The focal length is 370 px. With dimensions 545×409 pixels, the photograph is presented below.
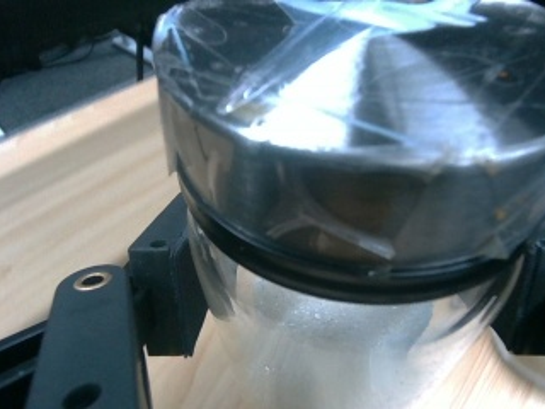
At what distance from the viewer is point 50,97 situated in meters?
1.638

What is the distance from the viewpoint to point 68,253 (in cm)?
30.2

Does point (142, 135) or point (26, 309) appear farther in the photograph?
point (142, 135)

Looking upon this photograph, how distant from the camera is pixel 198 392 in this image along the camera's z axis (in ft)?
0.728

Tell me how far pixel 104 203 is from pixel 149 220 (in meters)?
0.052

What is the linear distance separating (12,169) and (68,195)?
0.277 ft

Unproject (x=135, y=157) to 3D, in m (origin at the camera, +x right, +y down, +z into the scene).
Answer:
(-0.138, -0.047, 0.387)

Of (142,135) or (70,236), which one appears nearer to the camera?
(70,236)

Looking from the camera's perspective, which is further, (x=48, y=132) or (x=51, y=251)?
(x=48, y=132)

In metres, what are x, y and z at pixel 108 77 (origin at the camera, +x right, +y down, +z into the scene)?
(-0.744, -0.579, 1.750)

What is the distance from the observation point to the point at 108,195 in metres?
0.348

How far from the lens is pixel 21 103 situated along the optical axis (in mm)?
1616

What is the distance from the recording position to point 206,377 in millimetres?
227

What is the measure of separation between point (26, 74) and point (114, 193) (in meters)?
1.851

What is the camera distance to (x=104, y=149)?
40.3 centimetres

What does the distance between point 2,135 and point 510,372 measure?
5.594 feet

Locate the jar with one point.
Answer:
(370, 154)

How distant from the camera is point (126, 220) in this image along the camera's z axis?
0.322 meters
